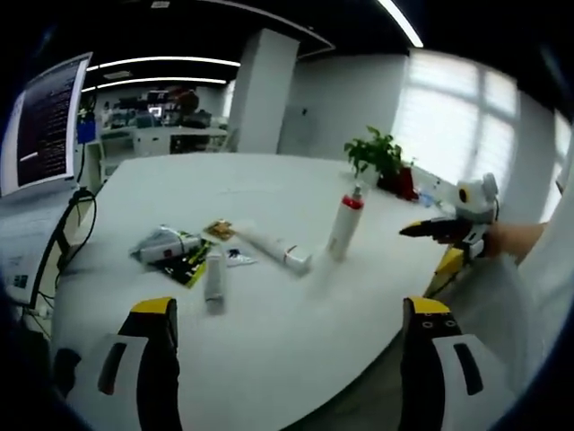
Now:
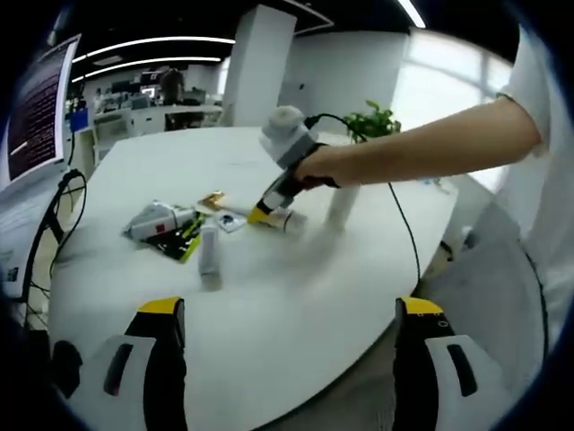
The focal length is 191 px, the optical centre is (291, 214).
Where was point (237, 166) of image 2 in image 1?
[241, 194]
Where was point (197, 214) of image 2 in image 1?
[203, 241]
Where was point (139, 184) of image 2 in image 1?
[146, 207]
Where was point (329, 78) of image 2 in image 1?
[331, 103]
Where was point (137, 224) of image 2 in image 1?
[145, 247]
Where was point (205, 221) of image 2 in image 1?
[211, 249]
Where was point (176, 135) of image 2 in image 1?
[182, 158]
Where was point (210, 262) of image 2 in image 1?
[215, 288]
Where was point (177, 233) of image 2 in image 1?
[183, 259]
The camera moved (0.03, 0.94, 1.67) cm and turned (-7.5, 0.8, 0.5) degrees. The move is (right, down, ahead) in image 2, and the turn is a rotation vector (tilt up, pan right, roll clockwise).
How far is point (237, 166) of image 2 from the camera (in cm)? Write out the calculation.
Match in image 1: (241, 194)
Lens distortion: small
Corrected for the turn = (241, 194) rotated by (7.5, -0.8, -0.5) degrees = (237, 169)
Shift in y = 169 − 166 = 3 px, too small to triangulate
Depth by eye ≈ 55.9 cm
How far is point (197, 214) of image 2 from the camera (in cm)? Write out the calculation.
Match in image 1: (203, 241)
Lens distortion: too large to triangulate
Depth by eye ≈ 33.0 cm
